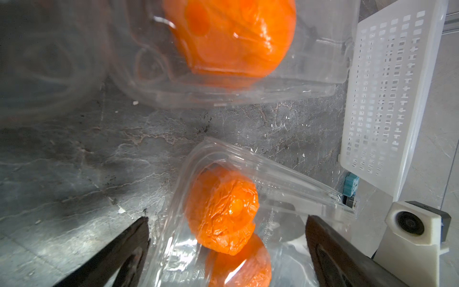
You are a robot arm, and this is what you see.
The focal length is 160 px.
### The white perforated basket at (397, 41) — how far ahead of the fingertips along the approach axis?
22.0 cm.

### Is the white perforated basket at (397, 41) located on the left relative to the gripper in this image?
No.

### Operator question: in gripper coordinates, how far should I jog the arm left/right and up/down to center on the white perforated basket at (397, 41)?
Right: 26.1 cm, then up: 10.0 cm.

